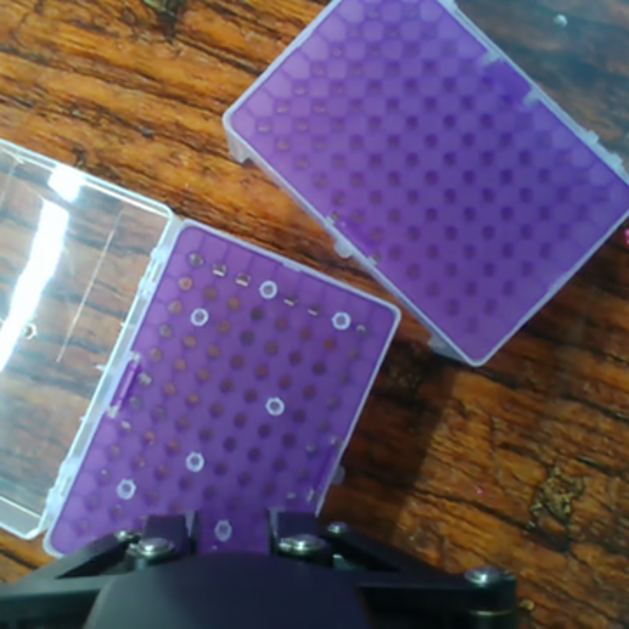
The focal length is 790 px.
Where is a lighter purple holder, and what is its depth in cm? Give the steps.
Pixel: (467, 191)
Opposite edges: (299, 36), (560, 285)
Size in pixels = √((560 − 299)² + (285 − 36)²) = 361 px
Actual size ≈ 12.2 cm
Depth = focal length × actual size / size in pixels = 790 × 12.2 / 361 = 26.7 cm
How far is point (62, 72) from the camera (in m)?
0.31
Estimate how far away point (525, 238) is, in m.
0.27
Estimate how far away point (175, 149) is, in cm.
31.2
